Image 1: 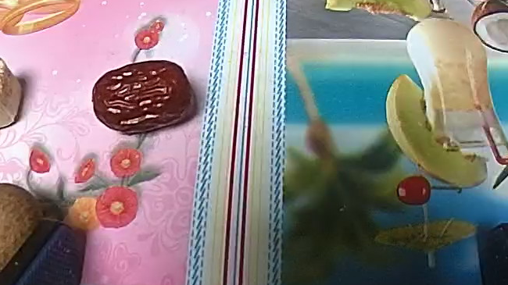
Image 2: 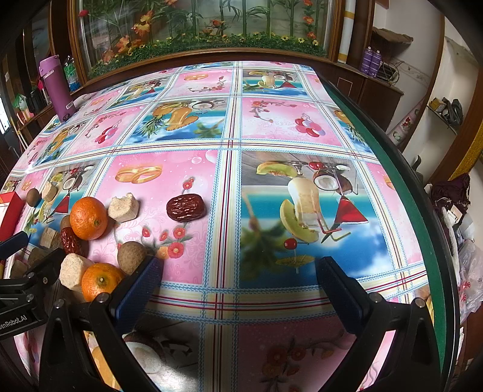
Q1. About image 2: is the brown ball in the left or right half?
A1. left

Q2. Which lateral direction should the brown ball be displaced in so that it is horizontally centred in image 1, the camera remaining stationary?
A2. right

